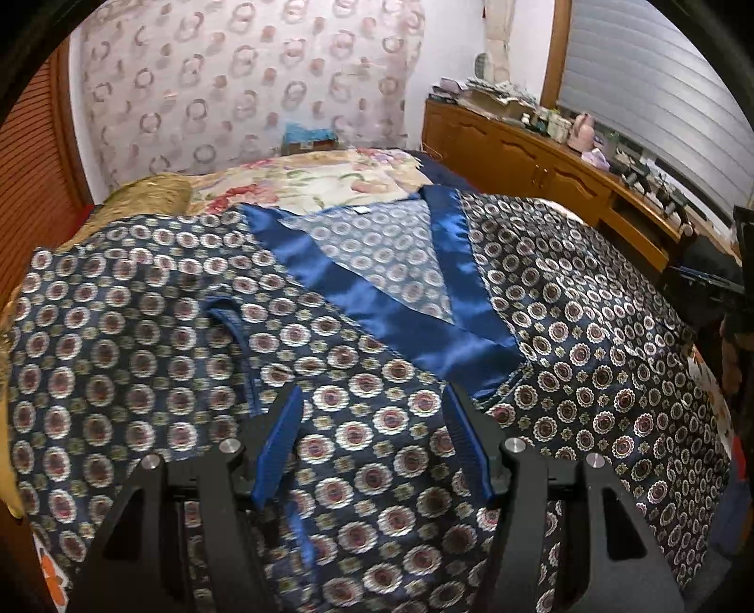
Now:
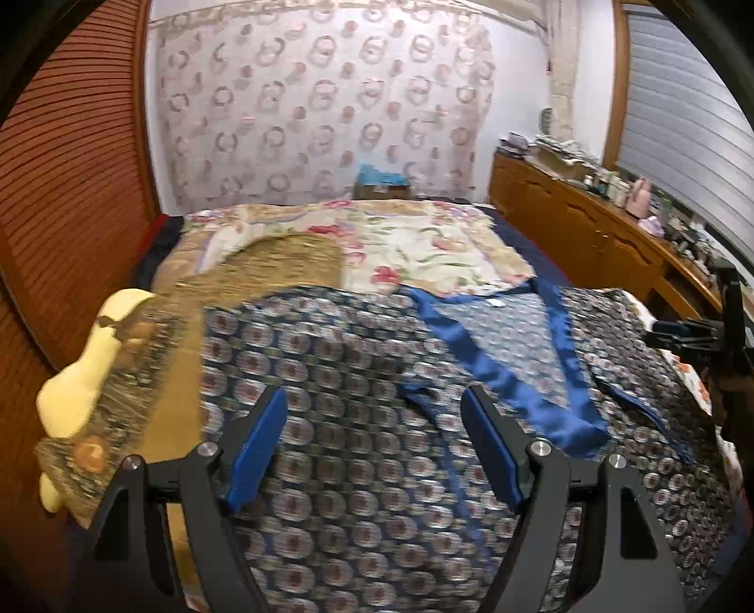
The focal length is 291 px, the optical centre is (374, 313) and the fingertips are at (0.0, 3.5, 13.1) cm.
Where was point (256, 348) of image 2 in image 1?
[63, 278]
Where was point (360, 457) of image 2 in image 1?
[144, 382]
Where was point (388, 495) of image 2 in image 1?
[175, 432]
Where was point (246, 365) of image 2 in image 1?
[51, 292]
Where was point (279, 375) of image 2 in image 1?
[73, 298]
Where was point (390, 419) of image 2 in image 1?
[189, 341]
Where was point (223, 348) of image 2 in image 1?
[36, 281]
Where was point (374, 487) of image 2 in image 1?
[159, 420]
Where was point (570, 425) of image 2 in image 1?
[451, 340]
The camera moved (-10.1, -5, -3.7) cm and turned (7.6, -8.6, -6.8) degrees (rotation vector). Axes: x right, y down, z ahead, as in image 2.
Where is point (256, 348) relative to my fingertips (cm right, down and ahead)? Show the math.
Same point in image 1: (63, 278)
Lens distortion: too large to triangulate
Depth by eye ≈ 16.3 cm
Right of the camera ≈ -7.1 cm
Down from the camera ≈ 2.1 cm
From the fingertips = (right, down, depth) - fingertips = (-7.1, 2.1, 16.3) - (0.0, 3.5, 13.1) = (-7.1, -1.4, 3.2) cm
Between the fingers? no
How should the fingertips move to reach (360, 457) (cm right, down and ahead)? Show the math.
Same point in image 1: (144, 382)
Lens distortion: too large to triangulate
Depth by eye ≈ 16.4 cm
Right of the camera ≈ -0.8 cm
Down from the camera ≈ 8.9 cm
From the fingertips = (right, down, depth) - fingertips = (-0.8, 8.9, 16.4) - (0.0, 3.5, 13.1) = (-0.8, 5.4, 3.3) cm
Between the fingers? no
